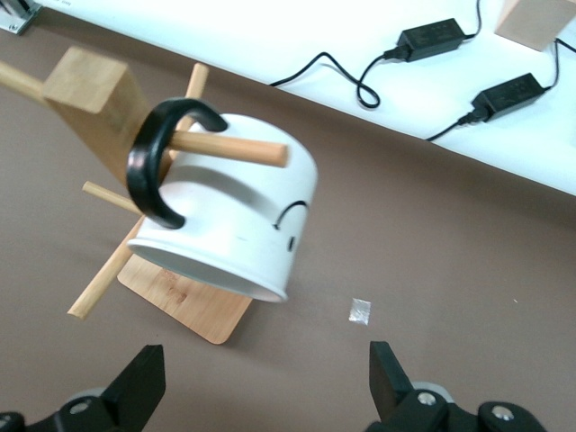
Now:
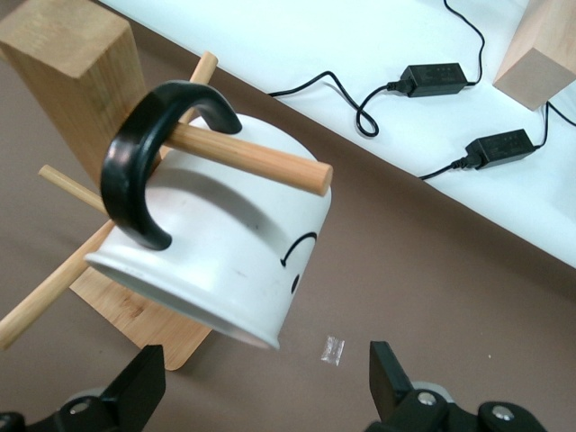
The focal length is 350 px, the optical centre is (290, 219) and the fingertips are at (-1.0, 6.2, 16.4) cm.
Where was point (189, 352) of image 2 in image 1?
[232, 326]
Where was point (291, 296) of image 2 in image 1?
[289, 254]
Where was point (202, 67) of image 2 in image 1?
[194, 80]
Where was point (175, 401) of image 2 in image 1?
[224, 372]
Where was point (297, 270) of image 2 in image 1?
[291, 233]
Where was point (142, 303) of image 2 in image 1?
[185, 290]
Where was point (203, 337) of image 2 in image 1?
[243, 312]
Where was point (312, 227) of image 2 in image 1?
[299, 196]
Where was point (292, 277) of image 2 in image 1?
[286, 238]
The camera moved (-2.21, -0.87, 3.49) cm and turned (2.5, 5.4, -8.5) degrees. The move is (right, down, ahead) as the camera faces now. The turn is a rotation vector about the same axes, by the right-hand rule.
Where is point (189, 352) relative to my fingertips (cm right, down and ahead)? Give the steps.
In image 1: (232, 326)
Lens distortion: small
With the camera's turn undone = (232, 326) rotated by (-2.5, -5.4, 8.5) degrees = (179, 333)
Shift in y = 333 − 352 = -19 px
Pixels from centre = 333 − 219 = 114 px
Depth = (focal length × move down − pixels from centre × move ahead) ÷ shift = (350 × (-0.87) − 114 × 3.49) ÷ (-19) = (-304.5 − 397.86) ÷ (-19) = -702.36 ÷ (-19) = 37.0 cm
Right of the camera ≈ -10.8 cm
Down from the camera ≈ 14.1 cm
From the fingertips = (right, down, depth) − fingertips = (-10.8, 14.1, 37.0) − (-1.0, 6.2, 16.4) = (-9.8, 7.9, 20.6) cm
Between the fingers? no
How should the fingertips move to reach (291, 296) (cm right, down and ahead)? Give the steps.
In image 1: (289, 254)
Lens distortion: small
With the camera's turn undone = (289, 254) rotated by (-2.5, -5.4, 8.5) degrees = (250, 267)
Shift in x = 250 − 291 = -41 px
Pixels from centre = 250 − 290 = -40 px
Depth = (focal length × move right − pixels from centre × move ahead) ÷ shift = (350 × (-2.21) − (-40) × 3.49) ÷ (-41) = (-773.5 − (-139.6)) ÷ (-41) = -633.9 ÷ (-41) = 15.5 cm
Right of the camera = (x − centre x) × depth ÷ focal length = (291 − 290) × 15.5 ÷ 350 = 0.0 cm
Down from the camera = (y − centre y) × depth ÷ focal length = (296 − 219) × 15.5 ÷ 350 = 3.4 cm
From the fingertips = (right, down, depth) − fingertips = (0.0, 3.4, 15.5) − (-1.0, 6.2, 16.4) = (1.0, -2.8, -0.9) cm
Between the fingers? no
